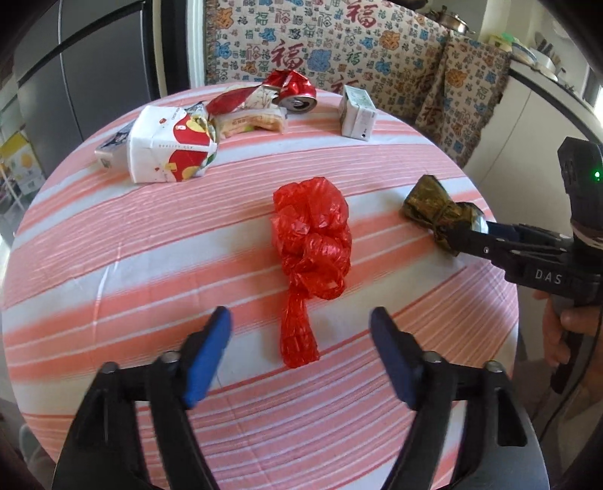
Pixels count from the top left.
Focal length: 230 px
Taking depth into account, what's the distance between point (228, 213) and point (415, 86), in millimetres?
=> 1085 millimetres
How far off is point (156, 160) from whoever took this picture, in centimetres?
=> 17.8 centimetres
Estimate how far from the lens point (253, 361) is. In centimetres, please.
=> 12.4 centimetres
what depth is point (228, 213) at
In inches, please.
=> 7.4 inches
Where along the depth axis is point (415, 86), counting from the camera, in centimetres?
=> 76.7 centimetres
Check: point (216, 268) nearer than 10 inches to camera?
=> yes
